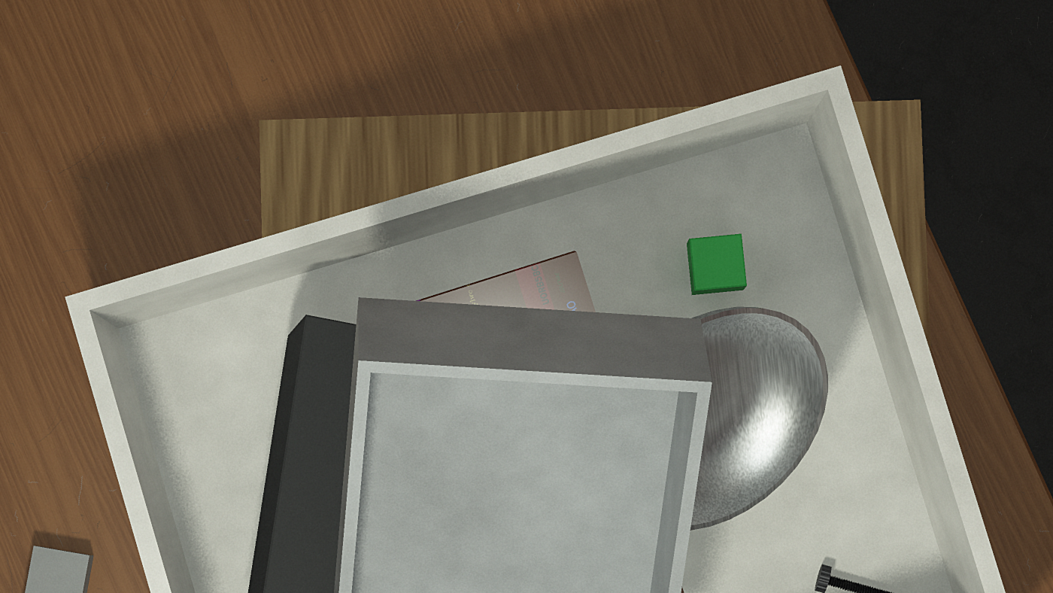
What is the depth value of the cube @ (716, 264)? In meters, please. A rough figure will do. That's 1.7 meters.
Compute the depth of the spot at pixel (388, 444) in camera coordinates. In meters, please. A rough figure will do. 1.5 meters from the camera.
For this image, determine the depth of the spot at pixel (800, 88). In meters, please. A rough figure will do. Close to 1.6 meters.
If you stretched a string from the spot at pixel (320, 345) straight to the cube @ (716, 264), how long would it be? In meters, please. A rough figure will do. approx 0.2 meters
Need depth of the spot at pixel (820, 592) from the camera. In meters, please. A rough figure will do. Looks like 1.7 meters.
